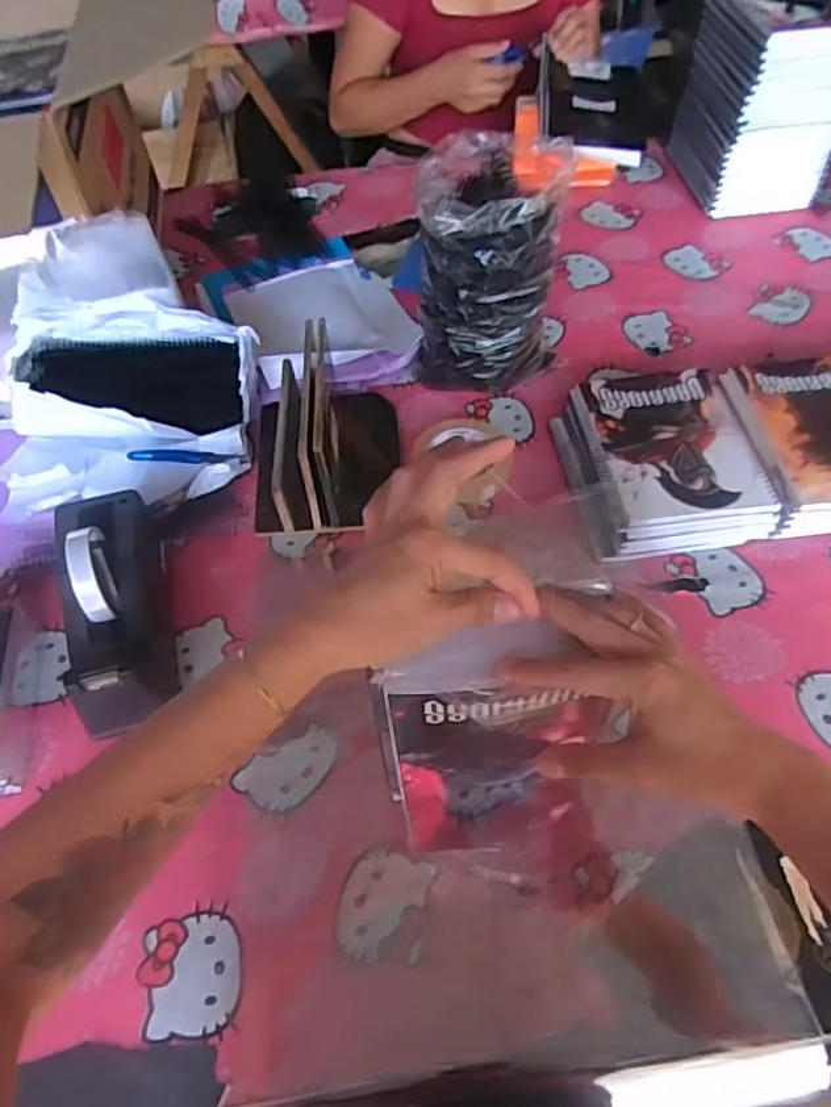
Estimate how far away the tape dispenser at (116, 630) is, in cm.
64.9
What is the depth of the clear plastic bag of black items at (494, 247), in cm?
78.3
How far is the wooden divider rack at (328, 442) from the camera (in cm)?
76.0
